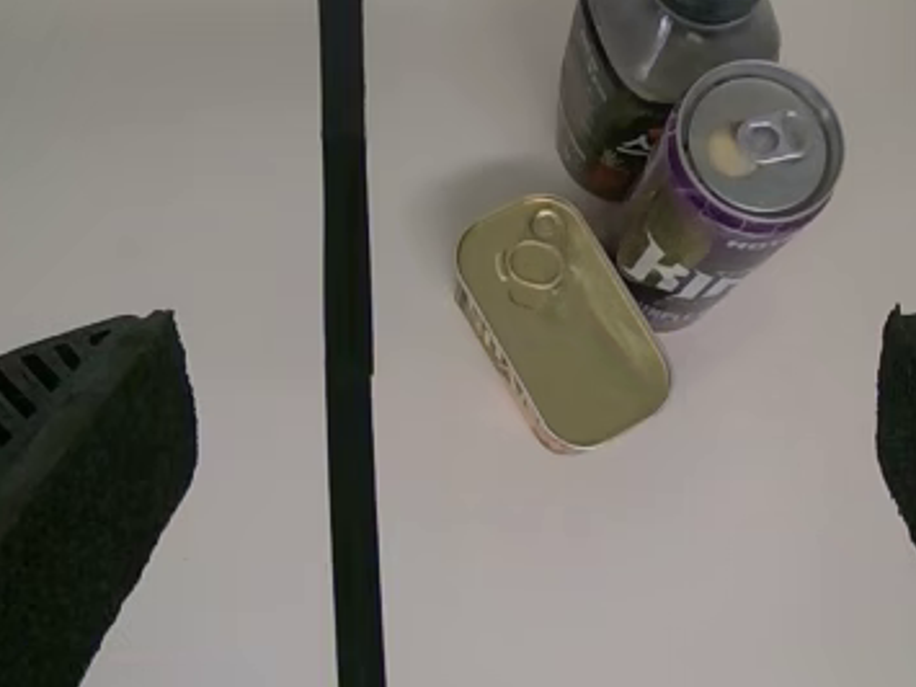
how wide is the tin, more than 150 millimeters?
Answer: no
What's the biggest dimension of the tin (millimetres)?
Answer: 99 millimeters
